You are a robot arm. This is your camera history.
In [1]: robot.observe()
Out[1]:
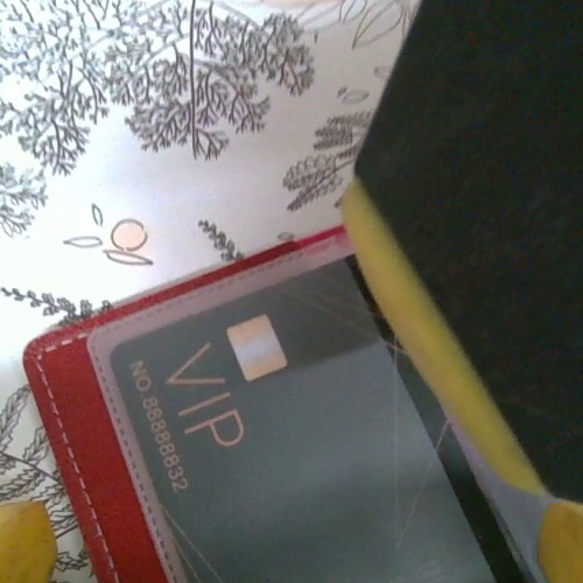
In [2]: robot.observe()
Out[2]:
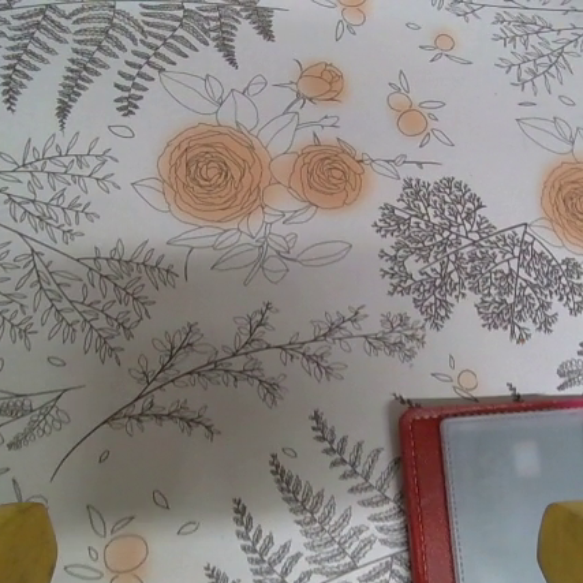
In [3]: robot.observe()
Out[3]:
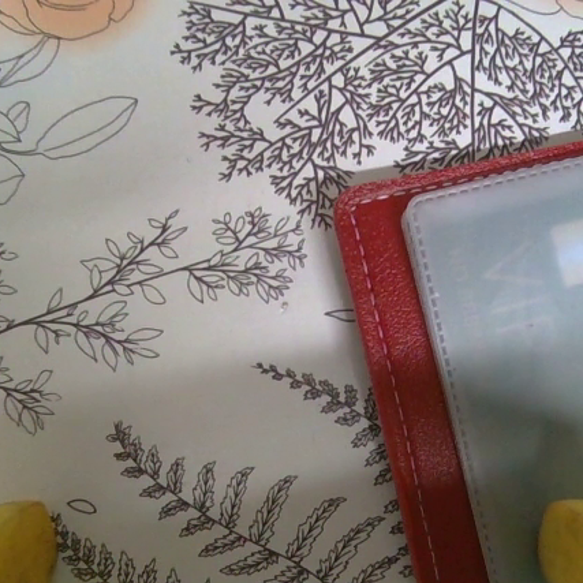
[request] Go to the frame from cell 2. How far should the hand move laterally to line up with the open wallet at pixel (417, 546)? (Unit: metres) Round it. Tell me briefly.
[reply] My estimate is 0.03 metres right.
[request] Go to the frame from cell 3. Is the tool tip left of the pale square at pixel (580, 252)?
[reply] yes
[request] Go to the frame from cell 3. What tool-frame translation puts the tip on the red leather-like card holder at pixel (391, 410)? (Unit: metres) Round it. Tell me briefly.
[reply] Looks like 0.01 metres right, 0.02 metres up and 0.01 metres forward.
